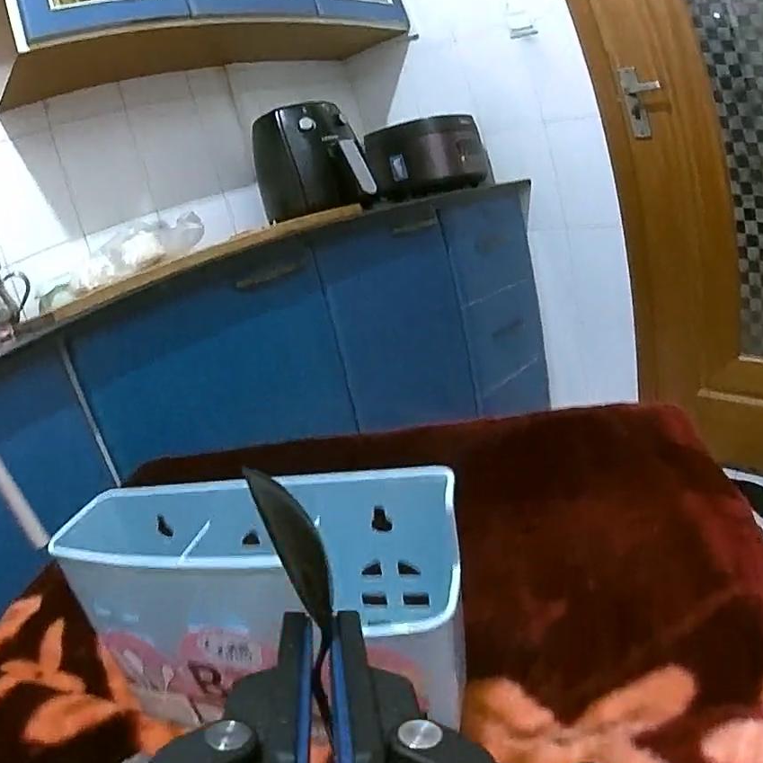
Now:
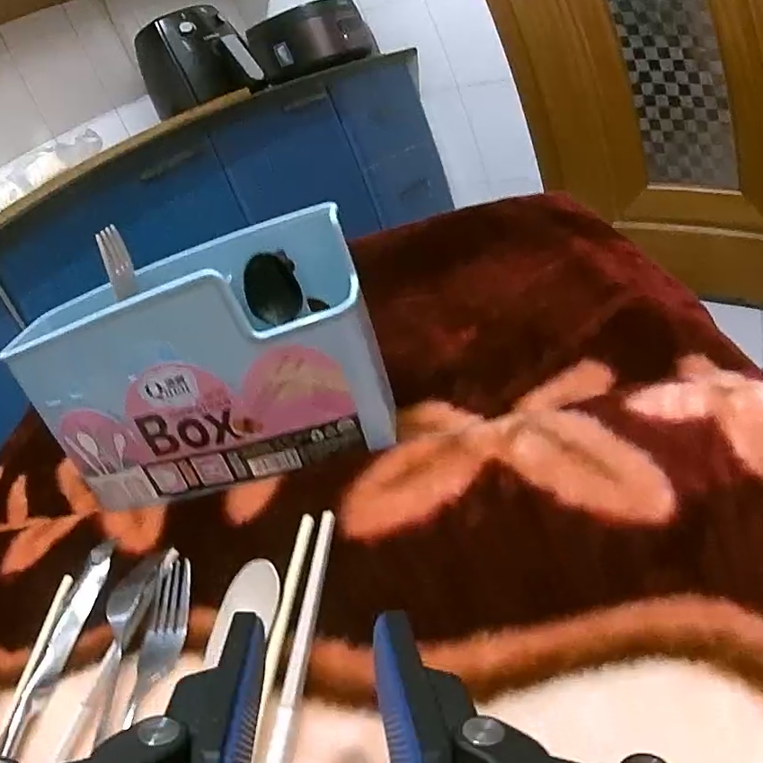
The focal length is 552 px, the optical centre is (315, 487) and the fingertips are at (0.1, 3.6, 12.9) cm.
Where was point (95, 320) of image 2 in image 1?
[160, 567]
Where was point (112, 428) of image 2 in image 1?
[163, 660]
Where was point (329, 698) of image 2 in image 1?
out of view
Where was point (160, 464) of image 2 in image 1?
[207, 701]
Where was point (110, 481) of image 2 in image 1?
[152, 696]
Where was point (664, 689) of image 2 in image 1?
out of view
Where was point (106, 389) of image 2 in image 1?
[162, 627]
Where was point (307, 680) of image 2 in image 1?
out of view
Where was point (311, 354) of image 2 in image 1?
[395, 656]
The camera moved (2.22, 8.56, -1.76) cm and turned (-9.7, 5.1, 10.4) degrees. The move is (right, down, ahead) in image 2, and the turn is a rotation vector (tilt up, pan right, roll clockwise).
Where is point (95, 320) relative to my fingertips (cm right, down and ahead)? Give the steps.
Same point in image 1: (160, 567)
Lens distortion: too large to triangulate
Depth by eye ≈ 23.1 cm
Right of the camera ≈ -10.1 cm
Down from the camera ≈ -7.7 cm
Offset = (right, down, depth) - fingertips = (-10.1, -7.7, 23.1) - (0.1, 3.6, 12.9) = (-10.2, -11.3, 10.2) cm
Would the fingertips close on that exact spot? no
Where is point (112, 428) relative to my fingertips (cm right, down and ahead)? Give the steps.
Same point in image 1: (163, 660)
Lens distortion: too large to triangulate
Depth by eye ≈ 27.4 cm
Right of the camera ≈ -10.6 cm
Down from the camera ≈ -3.1 cm
Offset = (right, down, depth) - fingertips = (-10.6, -3.1, 27.4) - (0.1, 3.6, 12.9) = (-10.7, -6.7, 14.5) cm
Would the fingertips close on that exact spot? no
